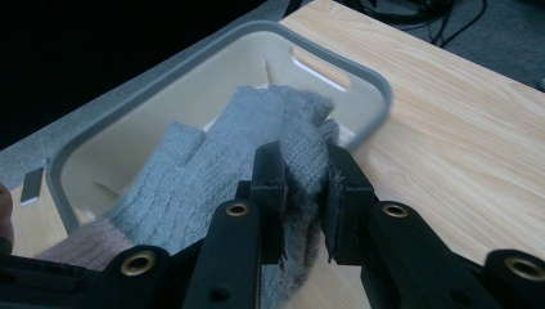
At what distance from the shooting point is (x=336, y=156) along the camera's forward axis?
0.094m

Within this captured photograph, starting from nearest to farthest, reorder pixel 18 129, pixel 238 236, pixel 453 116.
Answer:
pixel 238 236 < pixel 453 116 < pixel 18 129

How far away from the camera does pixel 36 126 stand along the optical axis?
1.064 metres

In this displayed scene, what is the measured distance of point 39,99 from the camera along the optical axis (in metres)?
1.005

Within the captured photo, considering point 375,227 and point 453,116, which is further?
point 453,116

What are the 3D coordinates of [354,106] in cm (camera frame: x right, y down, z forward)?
(8.3, -4.8, 28.1)

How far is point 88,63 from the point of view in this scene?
1034 mm

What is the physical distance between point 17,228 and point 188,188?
32.3cm

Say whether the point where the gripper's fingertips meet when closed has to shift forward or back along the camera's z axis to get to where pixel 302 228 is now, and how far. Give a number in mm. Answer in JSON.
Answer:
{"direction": "back", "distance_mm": 22}

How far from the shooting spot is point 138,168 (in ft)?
1.049

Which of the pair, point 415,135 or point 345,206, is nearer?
point 345,206

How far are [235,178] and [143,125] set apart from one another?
21.3 centimetres

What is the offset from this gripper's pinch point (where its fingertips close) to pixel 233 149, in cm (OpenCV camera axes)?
(-2.8, -0.9, 2.4)

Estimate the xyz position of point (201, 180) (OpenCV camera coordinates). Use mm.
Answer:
(-34, 13, 135)

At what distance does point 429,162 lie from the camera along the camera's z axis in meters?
0.283

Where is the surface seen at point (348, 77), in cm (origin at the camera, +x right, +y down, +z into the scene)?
(7.3, -7.2, 26.3)

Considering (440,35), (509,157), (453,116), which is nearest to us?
(509,157)

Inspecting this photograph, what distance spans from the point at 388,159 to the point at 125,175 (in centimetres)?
28.9

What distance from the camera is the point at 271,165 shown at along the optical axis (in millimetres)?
86

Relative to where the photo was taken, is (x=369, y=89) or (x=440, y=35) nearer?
(x=369, y=89)

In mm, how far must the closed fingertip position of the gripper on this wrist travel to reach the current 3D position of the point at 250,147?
28

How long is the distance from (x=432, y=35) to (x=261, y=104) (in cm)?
142.0

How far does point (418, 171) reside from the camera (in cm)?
27.9

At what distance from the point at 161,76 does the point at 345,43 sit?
0.857 ft

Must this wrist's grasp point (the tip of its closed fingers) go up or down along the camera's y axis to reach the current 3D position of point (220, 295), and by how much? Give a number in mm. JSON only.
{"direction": "down", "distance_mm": 18}

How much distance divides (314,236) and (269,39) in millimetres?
275

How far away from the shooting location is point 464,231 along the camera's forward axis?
24.3 cm
